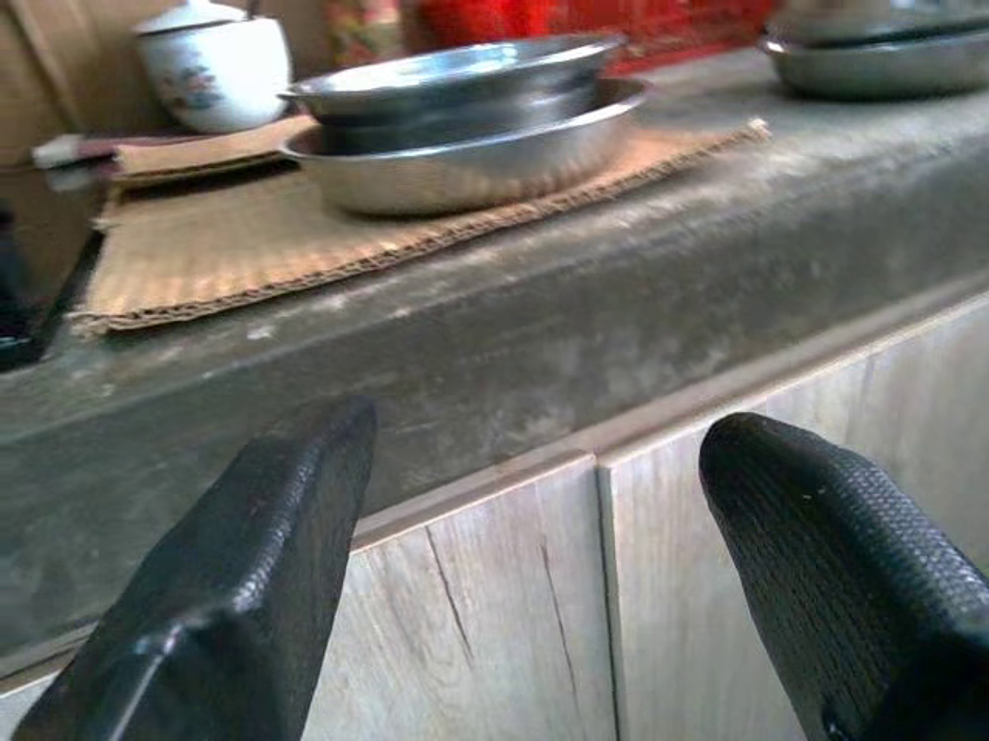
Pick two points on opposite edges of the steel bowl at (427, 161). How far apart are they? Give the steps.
True size ≈ 12.7 cm
Edge pixels: (316, 180), (626, 130)
Size in pixels = sqrt((626 - 316)^2 + (180 - 130)^2) = 314 px
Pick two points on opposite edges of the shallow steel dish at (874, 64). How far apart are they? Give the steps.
True size ≈ 2.8 cm
Edge pixels: (874, 44), (876, 98)
Size in pixels = sqrt((876 - 874)^2 + (98 - 44)^2) = 54 px
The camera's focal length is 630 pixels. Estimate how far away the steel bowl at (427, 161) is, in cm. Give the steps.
Distance = focal length * true size / size in pixels = 630 * 12.7 / 314 = 25.5 cm
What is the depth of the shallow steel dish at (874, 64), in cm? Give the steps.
Distance = focal length * true size / size in pixels = 630 * 2.8 / 54 = 32.7 cm
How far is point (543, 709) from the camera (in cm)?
34.8
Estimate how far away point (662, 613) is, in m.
0.343
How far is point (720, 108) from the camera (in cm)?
38.4
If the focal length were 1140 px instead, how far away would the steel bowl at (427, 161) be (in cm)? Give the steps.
Distance = focal length * true size / size in pixels = 1140 * 12.7 / 314 = 46.1 cm
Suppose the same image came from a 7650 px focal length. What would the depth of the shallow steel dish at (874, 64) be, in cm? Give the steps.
Distance = focal length * true size / size in pixels = 7650 * 2.8 / 54 = 396.7 cm
